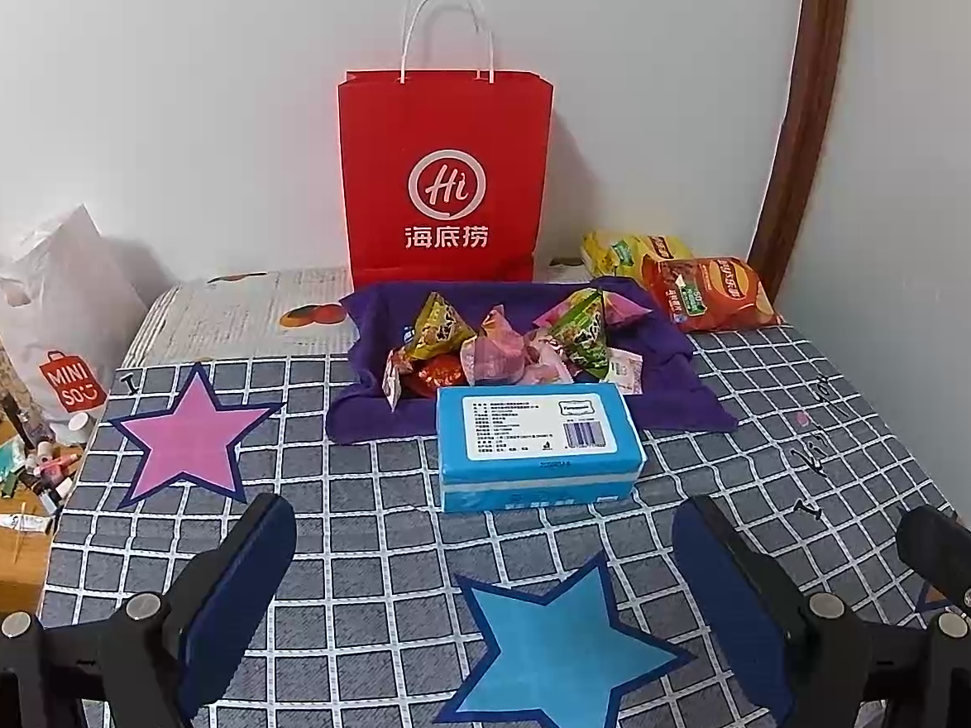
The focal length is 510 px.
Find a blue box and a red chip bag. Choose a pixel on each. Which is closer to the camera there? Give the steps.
Blue box: at (559, 444), depth: about 37.3 cm
Red chip bag: at (706, 291), depth: about 60.0 cm
Compare the depths: 37.3 < 60.0
Closer to the camera: blue box
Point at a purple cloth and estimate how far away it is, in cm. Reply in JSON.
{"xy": [674, 399], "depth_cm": 45.7}
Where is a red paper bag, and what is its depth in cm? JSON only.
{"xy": [444, 153], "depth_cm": 50.4}
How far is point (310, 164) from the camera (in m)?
0.59
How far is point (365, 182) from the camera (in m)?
0.51
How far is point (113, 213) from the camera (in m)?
0.55
